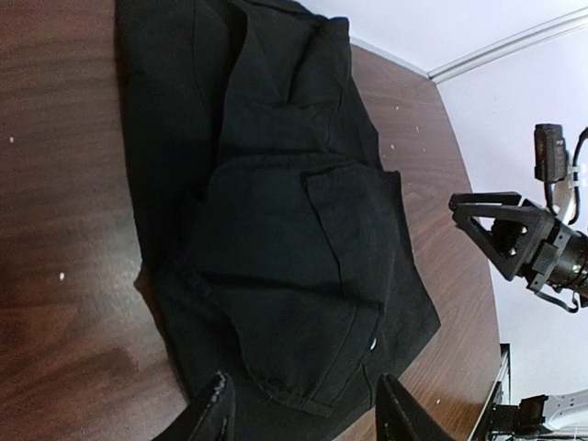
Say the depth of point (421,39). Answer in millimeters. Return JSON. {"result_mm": 469}
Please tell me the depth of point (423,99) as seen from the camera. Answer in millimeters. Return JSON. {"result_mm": 514}
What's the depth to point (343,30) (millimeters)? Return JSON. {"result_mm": 291}
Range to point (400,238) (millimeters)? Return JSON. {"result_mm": 326}
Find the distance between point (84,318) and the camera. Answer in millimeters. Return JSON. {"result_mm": 133}
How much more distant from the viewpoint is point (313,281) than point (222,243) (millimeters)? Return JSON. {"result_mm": 32}
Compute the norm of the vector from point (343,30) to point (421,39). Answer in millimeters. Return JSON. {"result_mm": 282}
